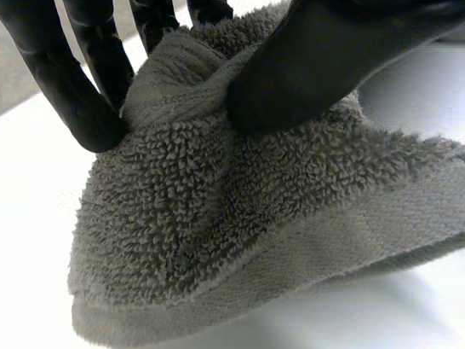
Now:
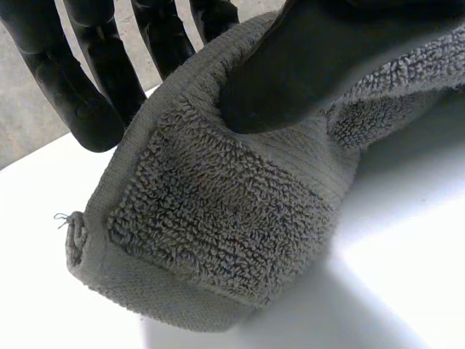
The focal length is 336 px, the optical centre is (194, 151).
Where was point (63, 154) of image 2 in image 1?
out of view
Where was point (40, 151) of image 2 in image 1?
out of view
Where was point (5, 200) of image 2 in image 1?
out of view
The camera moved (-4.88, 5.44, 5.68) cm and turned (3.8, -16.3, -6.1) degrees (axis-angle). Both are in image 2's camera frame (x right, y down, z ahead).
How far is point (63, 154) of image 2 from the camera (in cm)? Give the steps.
Same point in image 1: out of view, so can't triangulate
Estimated depth ≈ 58.6 cm
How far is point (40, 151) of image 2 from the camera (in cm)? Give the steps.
Same point in image 1: out of view, so can't triangulate
Estimated depth ≈ 66.6 cm
